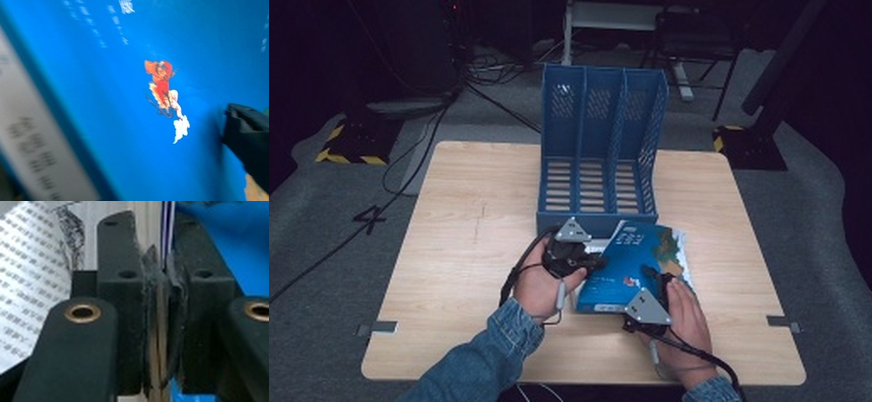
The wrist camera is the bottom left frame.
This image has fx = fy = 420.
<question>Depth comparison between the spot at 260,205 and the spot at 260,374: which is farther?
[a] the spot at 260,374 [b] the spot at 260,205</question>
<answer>[b] the spot at 260,205</answer>
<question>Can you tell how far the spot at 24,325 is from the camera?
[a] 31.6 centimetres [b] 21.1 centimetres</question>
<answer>[b] 21.1 centimetres</answer>
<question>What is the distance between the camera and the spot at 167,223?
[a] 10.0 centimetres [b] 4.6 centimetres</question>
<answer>[a] 10.0 centimetres</answer>
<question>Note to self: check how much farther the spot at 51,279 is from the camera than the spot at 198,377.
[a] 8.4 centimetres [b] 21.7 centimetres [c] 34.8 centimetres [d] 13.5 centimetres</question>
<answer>[d] 13.5 centimetres</answer>
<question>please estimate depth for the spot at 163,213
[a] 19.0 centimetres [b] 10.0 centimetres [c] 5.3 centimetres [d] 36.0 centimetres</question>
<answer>[b] 10.0 centimetres</answer>
